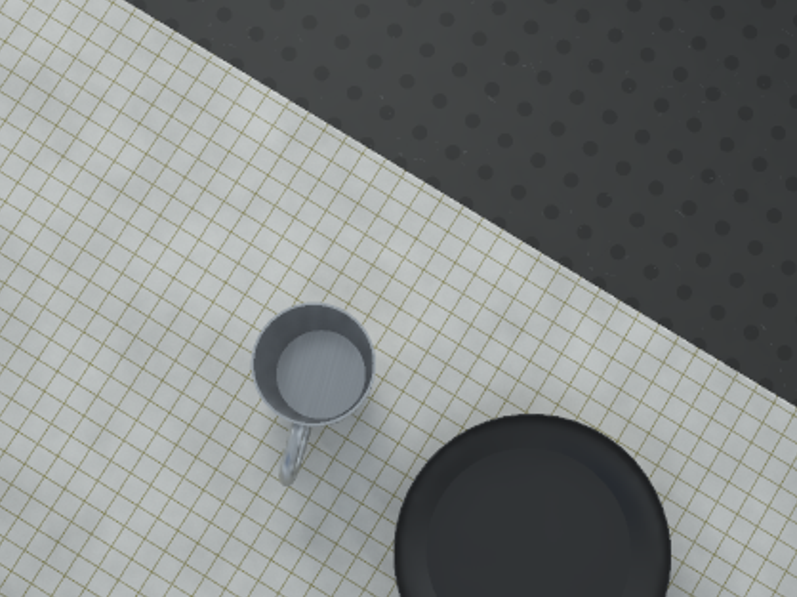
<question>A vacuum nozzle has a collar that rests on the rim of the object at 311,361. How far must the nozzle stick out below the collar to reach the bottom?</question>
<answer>62 mm.</answer>
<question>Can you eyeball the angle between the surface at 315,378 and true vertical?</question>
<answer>90°.</answer>
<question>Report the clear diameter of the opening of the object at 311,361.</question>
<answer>76 mm.</answer>
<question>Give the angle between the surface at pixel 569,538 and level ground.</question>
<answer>0°.</answer>
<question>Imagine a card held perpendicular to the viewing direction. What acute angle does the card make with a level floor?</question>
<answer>11°.</answer>
